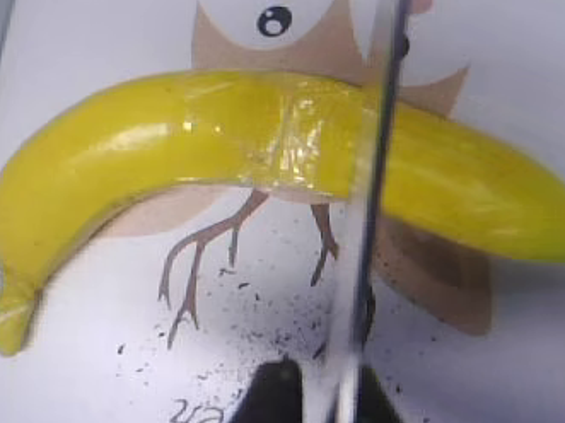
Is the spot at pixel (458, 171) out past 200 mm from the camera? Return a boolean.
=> True
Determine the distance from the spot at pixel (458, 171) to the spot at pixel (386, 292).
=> 51 mm
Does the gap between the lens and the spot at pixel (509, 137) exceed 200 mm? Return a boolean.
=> True
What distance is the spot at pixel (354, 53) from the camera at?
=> 266 mm
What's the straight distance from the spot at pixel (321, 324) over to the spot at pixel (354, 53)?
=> 87 mm
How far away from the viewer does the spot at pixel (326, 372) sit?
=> 266 mm
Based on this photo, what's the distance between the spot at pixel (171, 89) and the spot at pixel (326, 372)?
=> 101 mm
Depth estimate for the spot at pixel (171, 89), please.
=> 236 mm
